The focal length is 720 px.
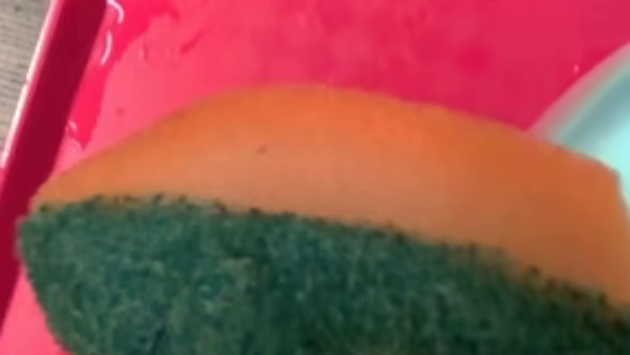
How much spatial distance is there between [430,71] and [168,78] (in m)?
0.09

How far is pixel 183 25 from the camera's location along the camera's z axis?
252 mm

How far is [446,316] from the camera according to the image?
65 millimetres

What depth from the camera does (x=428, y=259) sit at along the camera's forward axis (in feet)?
0.22

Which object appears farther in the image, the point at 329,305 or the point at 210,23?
the point at 210,23

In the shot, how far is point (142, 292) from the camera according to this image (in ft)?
0.22

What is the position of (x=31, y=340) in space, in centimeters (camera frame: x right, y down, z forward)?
(-9.9, 5.7, 24.2)

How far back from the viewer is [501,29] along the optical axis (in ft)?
0.85

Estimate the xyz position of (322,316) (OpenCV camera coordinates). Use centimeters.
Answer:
(0.1, 1.3, 6.5)

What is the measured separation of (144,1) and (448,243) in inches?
8.22

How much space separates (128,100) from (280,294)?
19.7 cm

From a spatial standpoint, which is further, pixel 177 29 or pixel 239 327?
pixel 177 29

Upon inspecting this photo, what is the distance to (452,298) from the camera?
6.6 cm

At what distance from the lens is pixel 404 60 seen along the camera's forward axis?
0.26 meters

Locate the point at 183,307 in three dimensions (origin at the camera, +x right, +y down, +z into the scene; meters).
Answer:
(-0.012, 0.012, 0.066)

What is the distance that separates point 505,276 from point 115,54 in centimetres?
20.9

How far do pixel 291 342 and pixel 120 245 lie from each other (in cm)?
2.0

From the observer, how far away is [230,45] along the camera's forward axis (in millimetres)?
253

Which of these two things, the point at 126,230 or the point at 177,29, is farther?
the point at 177,29

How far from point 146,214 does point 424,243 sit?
27 mm

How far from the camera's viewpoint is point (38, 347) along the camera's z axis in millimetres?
242
